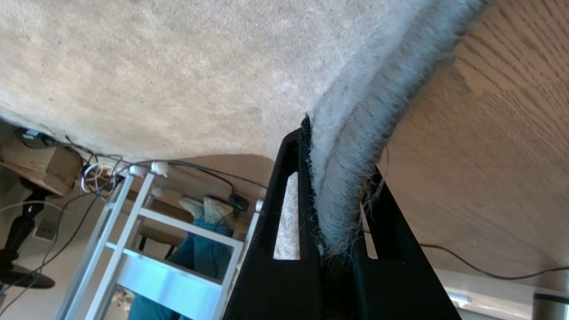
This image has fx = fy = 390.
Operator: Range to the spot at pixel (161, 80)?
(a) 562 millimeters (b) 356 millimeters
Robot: (a)
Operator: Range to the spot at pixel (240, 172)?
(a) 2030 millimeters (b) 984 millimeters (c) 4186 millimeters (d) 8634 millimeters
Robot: (b)
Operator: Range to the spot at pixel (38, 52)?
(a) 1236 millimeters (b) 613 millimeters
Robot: (b)
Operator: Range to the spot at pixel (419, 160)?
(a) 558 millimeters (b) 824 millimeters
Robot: (a)
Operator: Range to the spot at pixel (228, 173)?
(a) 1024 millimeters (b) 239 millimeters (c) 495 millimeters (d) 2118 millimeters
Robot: (a)
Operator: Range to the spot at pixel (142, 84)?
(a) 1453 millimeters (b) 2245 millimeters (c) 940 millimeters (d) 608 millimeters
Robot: (d)
